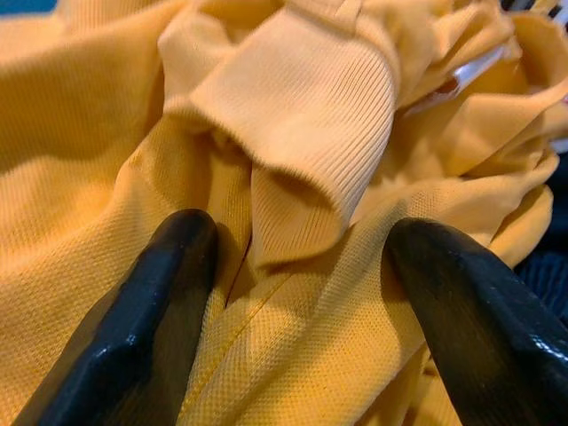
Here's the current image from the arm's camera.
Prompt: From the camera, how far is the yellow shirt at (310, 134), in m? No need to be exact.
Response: Looking through the camera, the yellow shirt at (310, 134) is about 0.08 metres away.

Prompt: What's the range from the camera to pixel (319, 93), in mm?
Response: From the viewpoint of this photo, pixel (319, 93) is 90 millimetres away.

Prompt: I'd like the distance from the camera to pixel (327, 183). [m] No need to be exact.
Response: In camera coordinates, pixel (327, 183) has a depth of 0.07 metres.

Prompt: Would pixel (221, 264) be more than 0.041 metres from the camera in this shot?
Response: Yes

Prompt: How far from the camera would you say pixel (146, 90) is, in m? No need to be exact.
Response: The z-distance from the camera to pixel (146, 90) is 0.11 metres.

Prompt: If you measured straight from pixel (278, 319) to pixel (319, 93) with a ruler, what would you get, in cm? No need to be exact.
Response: The distance of pixel (278, 319) from pixel (319, 93) is about 6 centimetres.

